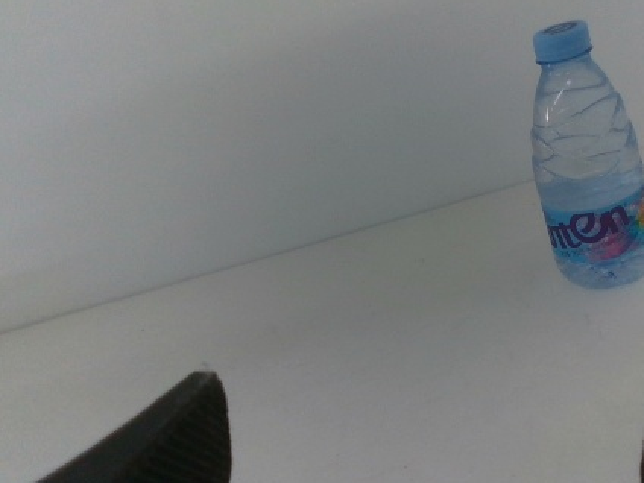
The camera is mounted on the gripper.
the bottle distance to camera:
15.8 inches
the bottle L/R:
Right
